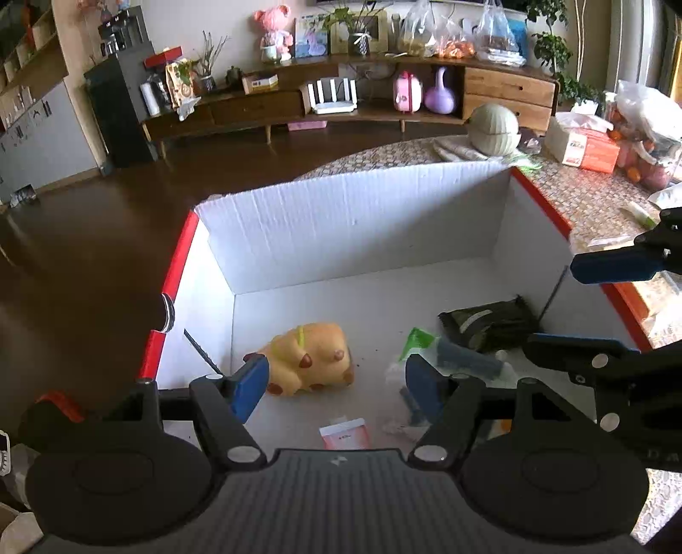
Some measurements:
Of pixel (x=258, y=119) and pixel (x=568, y=91), the one with the larger depth is pixel (x=258, y=119).
The camera depth at pixel (x=230, y=228) is 10 inches.
The depth of pixel (x=137, y=219) is 59 inches.
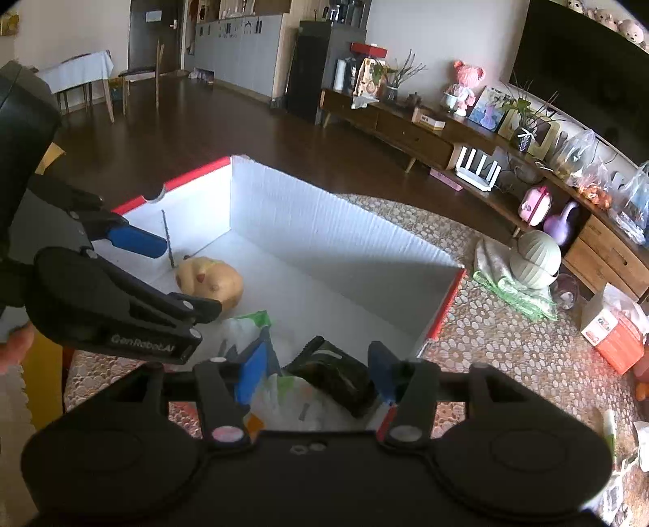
Of pixel (x=77, y=153) and pixel (x=231, y=325), the one with the larger depth is pixel (x=77, y=153).
The camera depth at pixel (x=123, y=190) is 54 inches.
The depth of pixel (x=167, y=216) is 11 inches.
